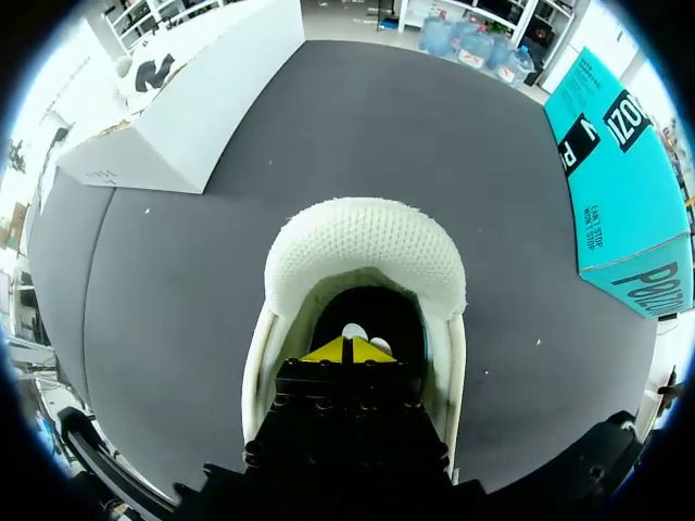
Input: From the camera, how far is the point at (161,305)? Measure in millimetres. Just the number.
Output: 148
Input: From the camera, how far is the point at (230,269)? Measure in millimetres. Just the number.
Output: 154
Input: From the camera, how far is the point at (223,161)? Measure in millimetres. Just the number.
Output: 177
Input: From the camera, how far is the point at (206,339)? Measure in millimetres. Just the number.
Output: 142
Input: From the camera, how far is the point at (178,375)? Measure in millimetres. Just the number.
Output: 134
Input: From the camera, how far is the point at (517,329)? Measure in millimetres. Just the number.
Output: 142
